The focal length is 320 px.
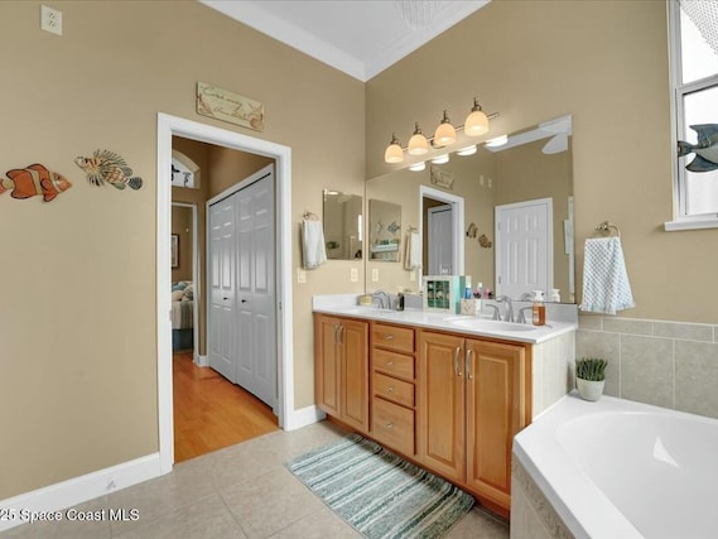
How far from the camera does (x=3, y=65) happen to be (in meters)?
1.62

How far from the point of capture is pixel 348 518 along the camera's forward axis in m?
1.58

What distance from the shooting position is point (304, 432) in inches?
97.9

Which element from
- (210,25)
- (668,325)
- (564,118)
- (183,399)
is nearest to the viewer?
(668,325)

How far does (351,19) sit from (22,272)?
2595 millimetres

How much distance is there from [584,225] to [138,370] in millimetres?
2640

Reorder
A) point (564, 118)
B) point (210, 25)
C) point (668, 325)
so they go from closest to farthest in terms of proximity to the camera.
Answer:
point (668, 325) → point (564, 118) → point (210, 25)

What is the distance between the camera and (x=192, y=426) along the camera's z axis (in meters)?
2.62

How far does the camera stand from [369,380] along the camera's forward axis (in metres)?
2.17

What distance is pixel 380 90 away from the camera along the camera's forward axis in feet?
9.63

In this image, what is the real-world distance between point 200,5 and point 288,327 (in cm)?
227

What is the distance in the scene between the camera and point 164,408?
2015 millimetres

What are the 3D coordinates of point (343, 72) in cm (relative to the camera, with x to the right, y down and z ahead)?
(-13, -176, 292)

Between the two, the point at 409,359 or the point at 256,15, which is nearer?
the point at 409,359

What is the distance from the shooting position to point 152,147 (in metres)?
1.99

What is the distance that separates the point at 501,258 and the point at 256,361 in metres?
2.35

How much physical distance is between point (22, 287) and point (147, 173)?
2.71ft

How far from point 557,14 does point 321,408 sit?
3040 mm

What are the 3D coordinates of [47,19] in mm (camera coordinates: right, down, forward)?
(-1577, -1268, 1722)

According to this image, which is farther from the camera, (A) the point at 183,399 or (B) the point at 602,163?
(A) the point at 183,399

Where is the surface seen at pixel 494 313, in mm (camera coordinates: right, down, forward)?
(862, 282, 2025)

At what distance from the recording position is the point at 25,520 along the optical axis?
1623mm

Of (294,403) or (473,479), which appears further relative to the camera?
(294,403)
